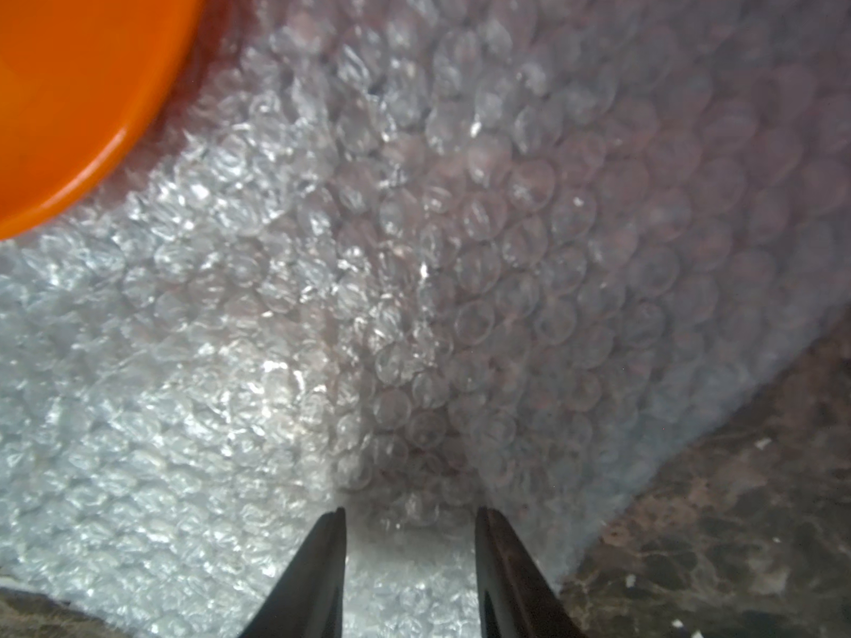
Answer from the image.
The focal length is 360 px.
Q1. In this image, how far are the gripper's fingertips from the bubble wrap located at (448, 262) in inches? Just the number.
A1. 2.6

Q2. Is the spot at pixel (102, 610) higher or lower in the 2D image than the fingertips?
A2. lower

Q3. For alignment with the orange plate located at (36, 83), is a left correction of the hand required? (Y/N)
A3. Y

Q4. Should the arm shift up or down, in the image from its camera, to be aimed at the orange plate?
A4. up

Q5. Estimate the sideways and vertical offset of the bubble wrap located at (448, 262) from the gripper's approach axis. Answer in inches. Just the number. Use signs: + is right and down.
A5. 0.4, -2.5

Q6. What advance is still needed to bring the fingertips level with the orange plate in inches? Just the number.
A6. 1.1

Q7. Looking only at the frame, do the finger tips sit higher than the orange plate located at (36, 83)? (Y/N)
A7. N

